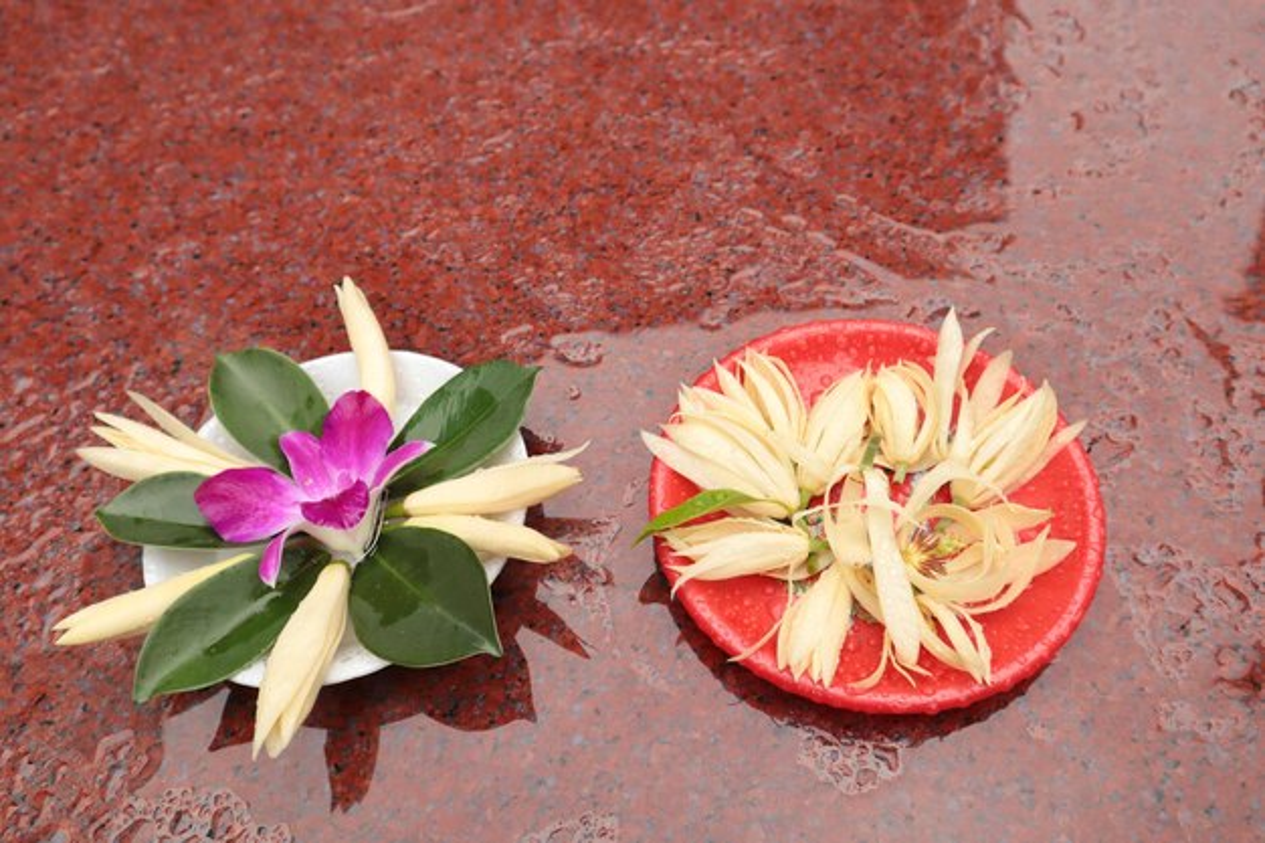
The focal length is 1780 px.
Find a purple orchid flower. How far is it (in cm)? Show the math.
Position in the image: (312, 486)
Endpoints: (221, 536), (429, 443)
Size in pixels = √((429 − 221)² + (536 − 443)²) = 228 px
True size ≈ 5.7 cm
Depth = focal length × true size ÷ size in pixels = 1780 × 5.7 ÷ 228 = 44.5 cm
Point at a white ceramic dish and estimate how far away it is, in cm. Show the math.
Position in the image: (336, 385)
Endpoints: (231, 680), (445, 360)
Size in pixels = √((445 − 231)² + (680 − 360)²) = 385 px
True size ≈ 10.8 cm
Depth = focal length × true size ÷ size in pixels = 1780 × 10.8 ÷ 385 = 49.9 cm
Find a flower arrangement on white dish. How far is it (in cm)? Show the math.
Position in the image: (322, 522)
Endpoints: (55, 627), (580, 449)
Size in pixels = √((580 − 55)² + (627 − 449)²) = 554 px
True size ≈ 14.0 cm
Depth = focal length × true size ÷ size in pixels = 1780 × 14.0 ÷ 554 = 45.0 cm
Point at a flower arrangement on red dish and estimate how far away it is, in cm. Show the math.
Position in the image: (865, 506)
Endpoints: (651, 494), (1100, 526)
Size in pixels = √((1100 − 651)² + (526 − 494)²) = 450 px
True size ≈ 11.6 cm
Depth = focal length × true size ÷ size in pixels = 1780 × 11.6 ÷ 450 = 45.9 cm
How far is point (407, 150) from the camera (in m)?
0.602
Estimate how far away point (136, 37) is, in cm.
64.8
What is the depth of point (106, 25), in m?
0.653
